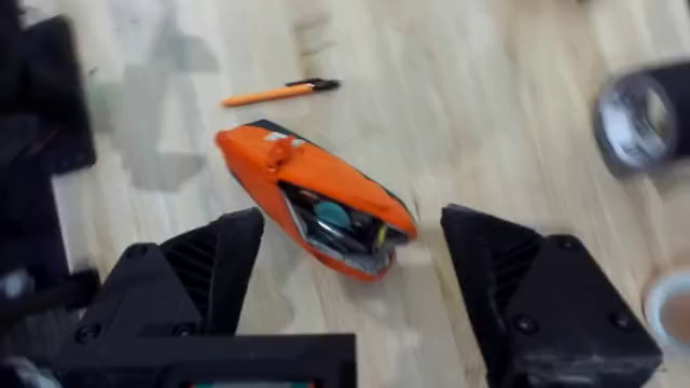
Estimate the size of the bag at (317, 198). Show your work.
Actual span ≈ 22.2 cm
Edges: (225, 129), (393, 255)
Apparent span = √((393 - 225)² + (255 - 129)²) = 210 px
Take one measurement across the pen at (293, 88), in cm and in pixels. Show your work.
Actual span ≈ 14.4 cm
Edges: (221, 103), (337, 80)
Apparent span = √((337 - 221)² + (103 - 80)²) = 118 px
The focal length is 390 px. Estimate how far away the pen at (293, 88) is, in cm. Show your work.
Depth = focal length × actual span / apparent span = 390 × 14.4 / 118 = 47.6 cm
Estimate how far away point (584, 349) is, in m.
0.10
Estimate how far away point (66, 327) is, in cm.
47.4
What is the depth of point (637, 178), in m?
0.40
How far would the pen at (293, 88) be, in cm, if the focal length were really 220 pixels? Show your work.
Depth = focal length × actual span / apparent span = 220 × 14.4 / 118 = 26.8 cm
